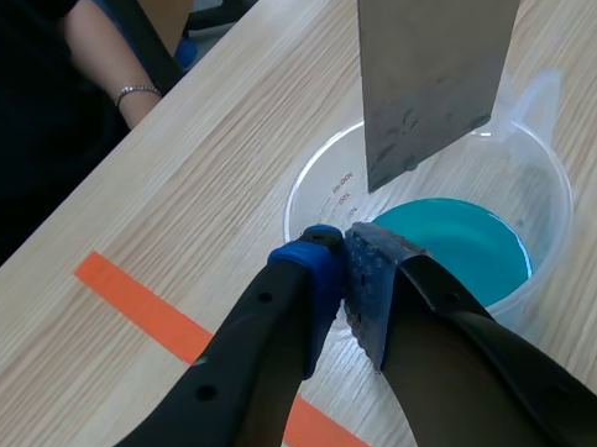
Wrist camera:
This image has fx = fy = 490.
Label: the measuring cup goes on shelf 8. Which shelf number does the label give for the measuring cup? The label says the measuring cup goes on shelf 8.
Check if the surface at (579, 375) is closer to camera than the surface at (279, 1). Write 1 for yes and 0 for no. 1
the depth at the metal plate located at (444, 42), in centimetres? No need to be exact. 10
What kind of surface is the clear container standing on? It is standing on a light wood-grain table.
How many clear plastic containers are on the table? Just one
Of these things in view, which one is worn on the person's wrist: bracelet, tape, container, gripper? Bracelet
